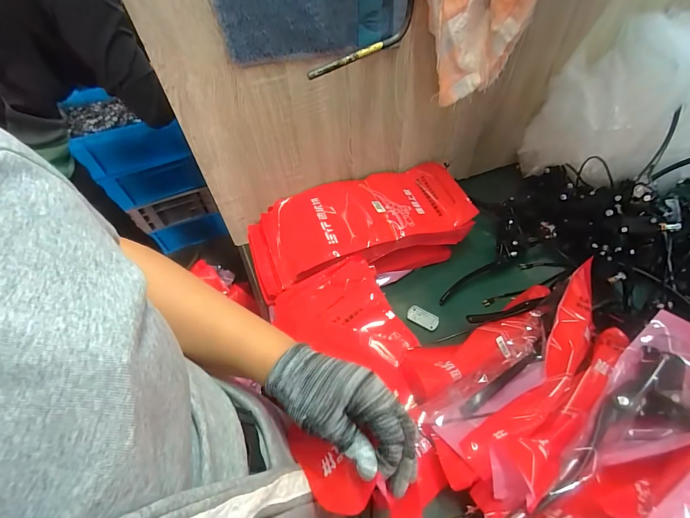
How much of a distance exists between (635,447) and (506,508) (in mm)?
148

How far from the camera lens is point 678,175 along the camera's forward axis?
684 millimetres

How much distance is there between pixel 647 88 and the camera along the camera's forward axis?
547 millimetres

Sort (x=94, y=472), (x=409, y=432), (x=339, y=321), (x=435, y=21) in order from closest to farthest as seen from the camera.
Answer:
(x=94, y=472), (x=409, y=432), (x=435, y=21), (x=339, y=321)

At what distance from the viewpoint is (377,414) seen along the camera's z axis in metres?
0.28

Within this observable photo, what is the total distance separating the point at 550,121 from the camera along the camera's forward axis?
0.68 metres

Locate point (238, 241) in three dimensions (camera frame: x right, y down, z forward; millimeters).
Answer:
(-206, -35, 693)

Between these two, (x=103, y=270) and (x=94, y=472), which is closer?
(x=94, y=472)

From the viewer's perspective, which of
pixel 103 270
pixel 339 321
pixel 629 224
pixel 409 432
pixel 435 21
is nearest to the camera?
pixel 103 270

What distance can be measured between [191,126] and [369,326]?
387mm

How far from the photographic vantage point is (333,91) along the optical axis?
53.4 cm

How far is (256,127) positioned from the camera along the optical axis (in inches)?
20.72

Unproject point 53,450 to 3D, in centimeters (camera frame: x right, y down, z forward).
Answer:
(-10.0, 6.6, 12.3)

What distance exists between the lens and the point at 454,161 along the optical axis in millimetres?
756

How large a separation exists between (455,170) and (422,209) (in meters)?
0.21

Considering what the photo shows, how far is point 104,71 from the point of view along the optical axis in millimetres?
651

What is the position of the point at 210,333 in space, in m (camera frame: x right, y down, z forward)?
(-0.121, 0.067, 0.321)

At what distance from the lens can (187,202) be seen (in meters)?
1.44

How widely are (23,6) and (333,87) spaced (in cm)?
52.1

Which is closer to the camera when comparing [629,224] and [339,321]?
[339,321]

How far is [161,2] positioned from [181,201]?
3.805 feet

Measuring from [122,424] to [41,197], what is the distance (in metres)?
0.11

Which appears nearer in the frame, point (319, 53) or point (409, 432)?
point (409, 432)
